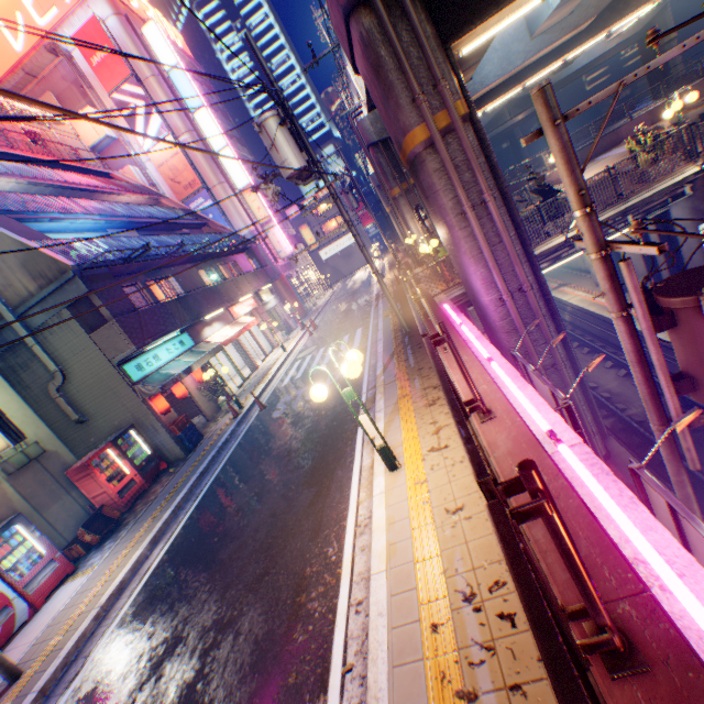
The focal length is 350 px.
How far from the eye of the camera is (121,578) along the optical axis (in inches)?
301

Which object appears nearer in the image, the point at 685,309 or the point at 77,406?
the point at 685,309

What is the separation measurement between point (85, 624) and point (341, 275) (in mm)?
53226

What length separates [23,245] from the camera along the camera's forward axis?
11.1m

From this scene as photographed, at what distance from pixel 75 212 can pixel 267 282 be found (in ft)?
40.3

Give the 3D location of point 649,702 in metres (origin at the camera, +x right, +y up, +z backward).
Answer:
(1.41, -1.67, -1.67)

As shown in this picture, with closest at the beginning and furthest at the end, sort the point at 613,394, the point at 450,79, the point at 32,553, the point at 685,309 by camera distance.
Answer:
the point at 685,309, the point at 450,79, the point at 32,553, the point at 613,394

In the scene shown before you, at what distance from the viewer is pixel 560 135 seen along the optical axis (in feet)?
12.3

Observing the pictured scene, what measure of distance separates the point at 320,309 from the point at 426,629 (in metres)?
30.3

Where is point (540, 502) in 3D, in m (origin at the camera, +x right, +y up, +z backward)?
(0.82, -0.65, -1.53)

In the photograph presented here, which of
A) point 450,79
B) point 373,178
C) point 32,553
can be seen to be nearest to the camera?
point 450,79

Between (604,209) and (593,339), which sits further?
(593,339)

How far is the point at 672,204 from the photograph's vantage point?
13.2 meters

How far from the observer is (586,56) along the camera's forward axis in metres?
35.8

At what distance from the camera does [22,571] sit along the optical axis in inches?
335

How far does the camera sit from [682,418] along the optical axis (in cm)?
391

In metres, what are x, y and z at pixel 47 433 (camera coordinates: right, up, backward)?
(-9.59, -2.58, -11.09)

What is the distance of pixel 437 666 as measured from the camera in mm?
3152

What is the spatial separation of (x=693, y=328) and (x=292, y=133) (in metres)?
10.7

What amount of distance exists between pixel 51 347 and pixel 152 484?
5945 mm

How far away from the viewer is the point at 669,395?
4.50 meters

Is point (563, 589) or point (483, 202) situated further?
point (483, 202)

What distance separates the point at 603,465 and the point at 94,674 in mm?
8241
